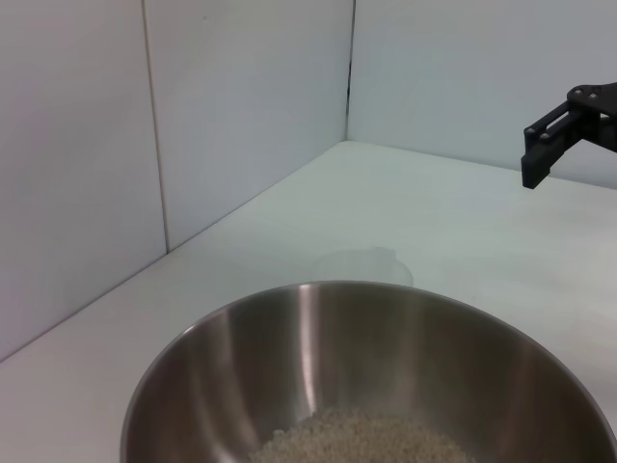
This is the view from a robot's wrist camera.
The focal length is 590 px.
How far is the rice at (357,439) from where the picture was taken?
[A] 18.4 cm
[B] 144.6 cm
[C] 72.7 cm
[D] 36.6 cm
D

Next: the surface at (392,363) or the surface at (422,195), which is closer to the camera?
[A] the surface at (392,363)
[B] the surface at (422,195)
A

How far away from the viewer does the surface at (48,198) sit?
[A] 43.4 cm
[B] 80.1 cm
A

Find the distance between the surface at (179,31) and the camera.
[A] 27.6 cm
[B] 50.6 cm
B

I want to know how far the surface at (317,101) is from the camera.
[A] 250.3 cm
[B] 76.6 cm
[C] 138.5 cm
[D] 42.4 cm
B

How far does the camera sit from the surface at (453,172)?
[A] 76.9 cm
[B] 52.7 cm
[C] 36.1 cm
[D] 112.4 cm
A

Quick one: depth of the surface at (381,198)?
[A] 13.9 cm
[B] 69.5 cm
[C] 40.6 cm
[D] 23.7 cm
B

